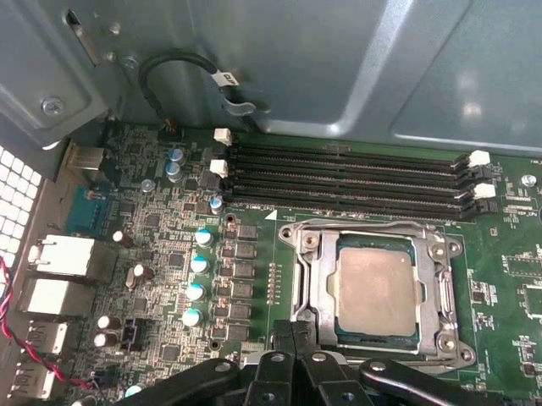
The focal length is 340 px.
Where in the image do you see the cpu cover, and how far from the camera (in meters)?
[442,288], 0.174 meters

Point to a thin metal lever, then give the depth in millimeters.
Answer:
[306,280], 173 millimeters

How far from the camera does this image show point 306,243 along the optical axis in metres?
0.178

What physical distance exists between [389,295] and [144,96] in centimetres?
16.0

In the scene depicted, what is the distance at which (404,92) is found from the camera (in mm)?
167

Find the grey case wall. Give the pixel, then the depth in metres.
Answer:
(338, 59), 0.156 metres

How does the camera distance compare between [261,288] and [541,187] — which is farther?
[541,187]

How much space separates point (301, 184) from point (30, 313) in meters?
0.145

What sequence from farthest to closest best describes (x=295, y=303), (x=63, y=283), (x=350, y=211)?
1. (x=350, y=211)
2. (x=295, y=303)
3. (x=63, y=283)

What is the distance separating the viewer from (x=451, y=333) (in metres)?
0.166

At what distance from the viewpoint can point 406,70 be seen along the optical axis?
0.504 ft

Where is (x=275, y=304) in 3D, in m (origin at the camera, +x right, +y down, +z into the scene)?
(0.003, 0.051, 0.173)

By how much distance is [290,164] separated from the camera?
198 millimetres

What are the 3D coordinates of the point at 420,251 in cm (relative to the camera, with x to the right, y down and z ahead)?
(8.1, 2.4, 17.9)

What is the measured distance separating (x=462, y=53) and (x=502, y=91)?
38 millimetres

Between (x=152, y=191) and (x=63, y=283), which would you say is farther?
(x=152, y=191)

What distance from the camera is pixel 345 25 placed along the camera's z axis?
0.138m

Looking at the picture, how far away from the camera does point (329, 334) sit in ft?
0.534

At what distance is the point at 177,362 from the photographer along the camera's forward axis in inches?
6.40

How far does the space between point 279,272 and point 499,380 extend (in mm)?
121
